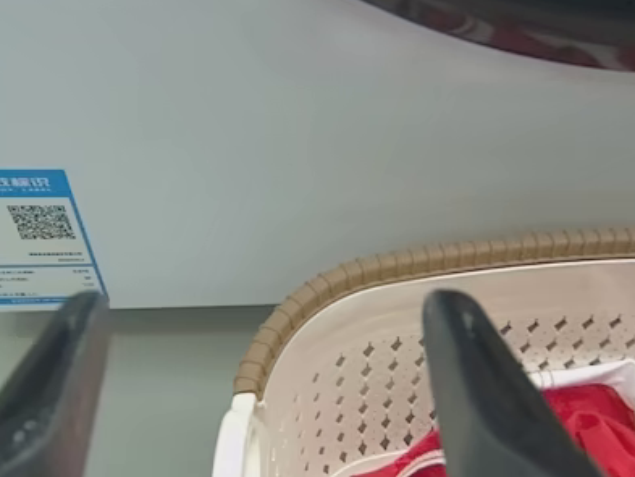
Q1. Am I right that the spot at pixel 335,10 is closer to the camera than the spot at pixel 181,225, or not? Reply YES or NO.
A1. YES

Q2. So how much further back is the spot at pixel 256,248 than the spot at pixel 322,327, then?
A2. I'd say 7.6 centimetres.

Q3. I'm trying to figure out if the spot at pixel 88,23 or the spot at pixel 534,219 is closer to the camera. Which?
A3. The spot at pixel 88,23 sits closer.

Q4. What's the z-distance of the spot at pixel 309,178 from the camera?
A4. Somewhere near 34.7 centimetres.

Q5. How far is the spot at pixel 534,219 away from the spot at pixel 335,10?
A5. Estimated: 15.0 centimetres.

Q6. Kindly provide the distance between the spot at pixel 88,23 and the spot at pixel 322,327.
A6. Straight line: 14.2 centimetres.

